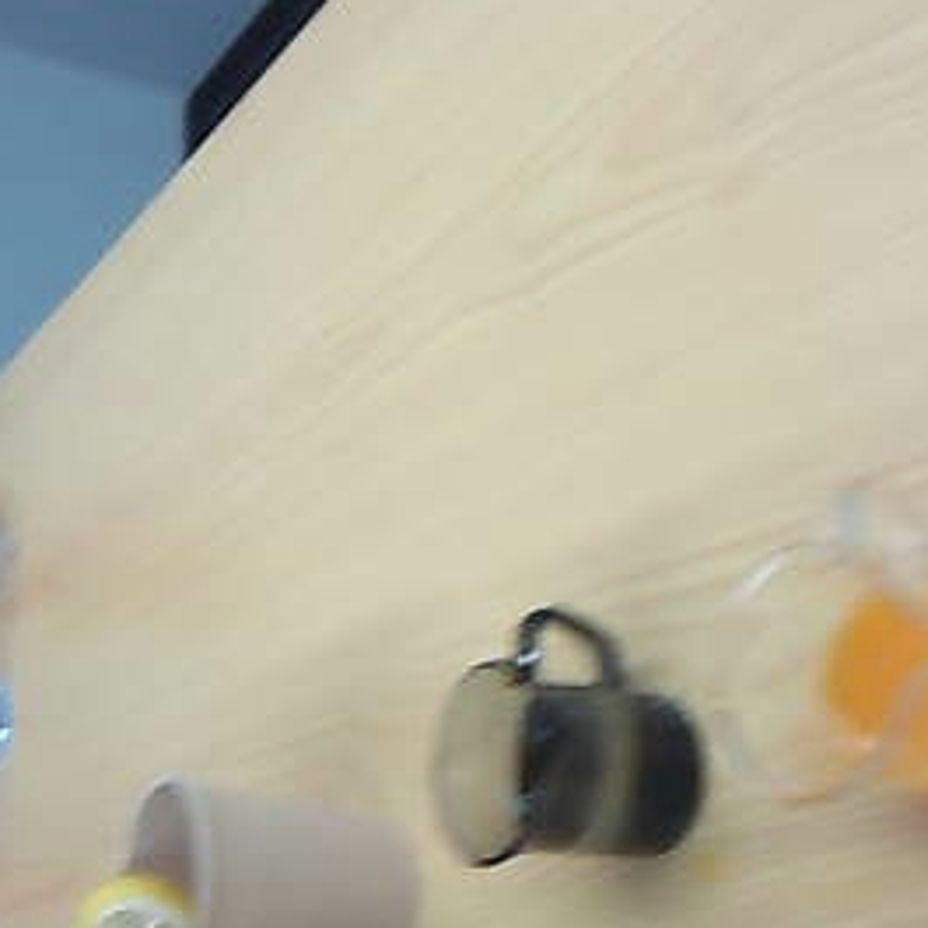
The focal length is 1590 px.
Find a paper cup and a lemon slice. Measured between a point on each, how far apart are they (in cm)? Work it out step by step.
Paper cup: at (295, 880), depth ≈ 56.0 cm
Lemon slice: at (138, 922), depth ≈ 58.3 cm
Gap in the image plane ≈ 6.2 cm
Depth gap = 58.3 − 56.0 = 2.3 cm
Distance = √(gap in the image plane² + depth gap²) = √(6.2² + 2.3²) = 6.6 cm
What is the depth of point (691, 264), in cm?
50.6
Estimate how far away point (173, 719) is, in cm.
80.9
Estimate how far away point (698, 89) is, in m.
0.517
